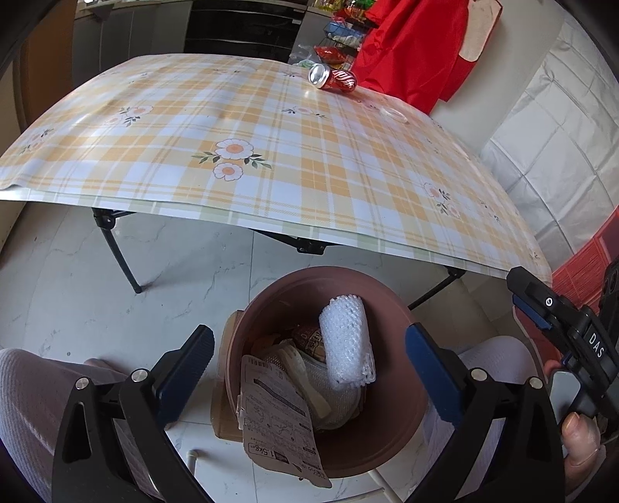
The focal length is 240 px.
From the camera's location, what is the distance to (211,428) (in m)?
0.435

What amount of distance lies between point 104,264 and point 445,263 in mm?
840

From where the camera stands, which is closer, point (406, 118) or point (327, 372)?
point (327, 372)

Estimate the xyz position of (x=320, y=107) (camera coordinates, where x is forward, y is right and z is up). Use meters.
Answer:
(0.339, 0.021, 0.248)

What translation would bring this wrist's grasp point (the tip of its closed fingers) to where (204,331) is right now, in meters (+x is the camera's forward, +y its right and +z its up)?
(-0.035, -0.046, 0.002)

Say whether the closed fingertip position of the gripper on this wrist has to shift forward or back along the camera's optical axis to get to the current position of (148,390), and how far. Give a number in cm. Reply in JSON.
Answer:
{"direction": "back", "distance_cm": 7.4}

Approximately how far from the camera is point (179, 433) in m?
0.398

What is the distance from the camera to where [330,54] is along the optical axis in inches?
41.57

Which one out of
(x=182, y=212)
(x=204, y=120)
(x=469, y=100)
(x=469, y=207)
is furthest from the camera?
(x=469, y=100)

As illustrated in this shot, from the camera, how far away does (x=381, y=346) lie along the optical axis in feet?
1.154

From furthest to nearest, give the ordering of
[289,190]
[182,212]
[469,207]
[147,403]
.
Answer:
[469,207] > [289,190] > [182,212] > [147,403]

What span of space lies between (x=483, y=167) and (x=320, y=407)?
2.569 ft

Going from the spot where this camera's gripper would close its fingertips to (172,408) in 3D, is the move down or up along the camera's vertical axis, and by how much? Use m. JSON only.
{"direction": "down", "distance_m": 0.018}

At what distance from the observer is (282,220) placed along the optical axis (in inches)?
7.24

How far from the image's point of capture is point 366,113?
1.309 feet

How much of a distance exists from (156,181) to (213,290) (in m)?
0.511

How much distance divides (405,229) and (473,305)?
101.2cm

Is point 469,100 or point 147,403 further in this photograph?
point 469,100

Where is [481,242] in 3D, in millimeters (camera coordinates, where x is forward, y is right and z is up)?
(279, 253, 21)

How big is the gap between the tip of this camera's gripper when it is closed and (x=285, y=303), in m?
0.186

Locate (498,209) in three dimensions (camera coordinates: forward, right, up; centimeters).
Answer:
(40.2, 42.9, 10.7)

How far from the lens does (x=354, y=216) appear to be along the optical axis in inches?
8.25

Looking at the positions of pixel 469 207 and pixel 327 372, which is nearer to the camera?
pixel 327 372

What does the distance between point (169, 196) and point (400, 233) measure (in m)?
0.210

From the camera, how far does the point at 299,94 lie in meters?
0.355

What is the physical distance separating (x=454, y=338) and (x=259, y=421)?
2.965ft

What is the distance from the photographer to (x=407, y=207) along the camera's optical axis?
9.83 inches
